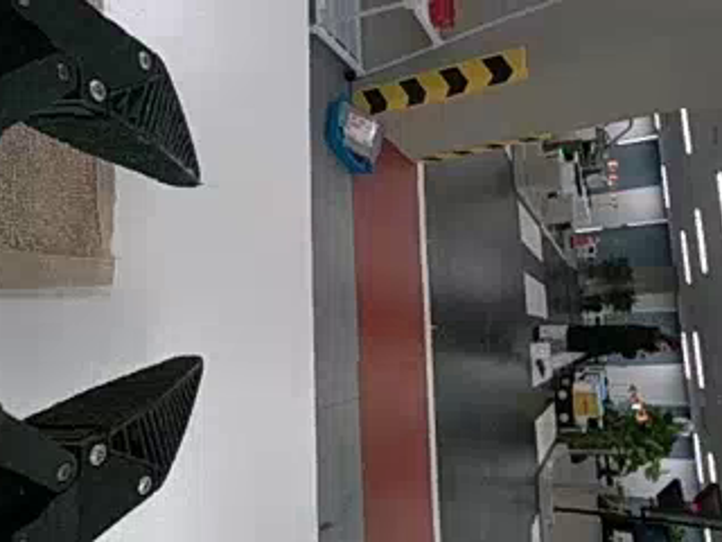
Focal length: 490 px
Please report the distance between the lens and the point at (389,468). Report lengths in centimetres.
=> 234
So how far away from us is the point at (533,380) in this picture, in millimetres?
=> 6222
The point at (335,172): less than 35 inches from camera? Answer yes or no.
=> No.
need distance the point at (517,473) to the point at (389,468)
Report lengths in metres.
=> 3.11
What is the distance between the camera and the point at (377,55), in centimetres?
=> 221
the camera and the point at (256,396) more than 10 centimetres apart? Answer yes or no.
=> Yes.
